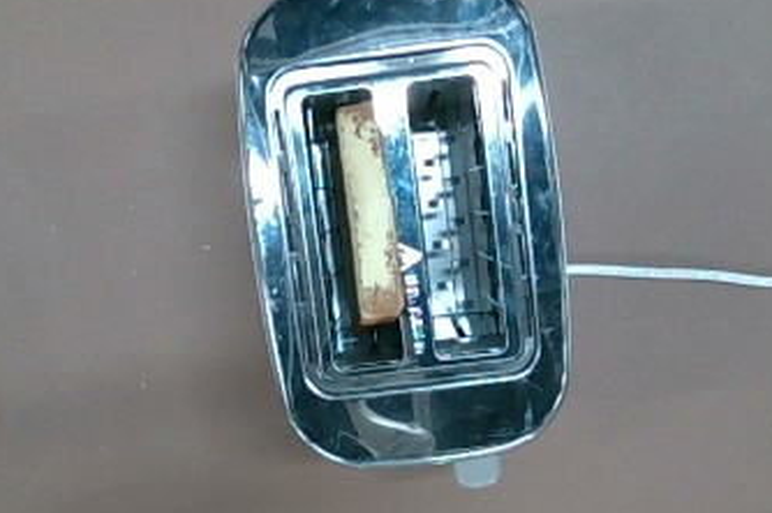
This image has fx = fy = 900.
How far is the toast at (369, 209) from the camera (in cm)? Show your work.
True size ≈ 11.2 cm
Opposite edges: (356, 104), (384, 321)
Apparent size = √((384 − 356)² + (321 − 104)²) = 219 px
Depth = focal length × true size ÷ apparent size = 900 × 11.2 ÷ 219 = 46.0 cm
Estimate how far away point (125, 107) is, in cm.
62.7
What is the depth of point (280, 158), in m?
0.45
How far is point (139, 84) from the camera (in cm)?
62.5
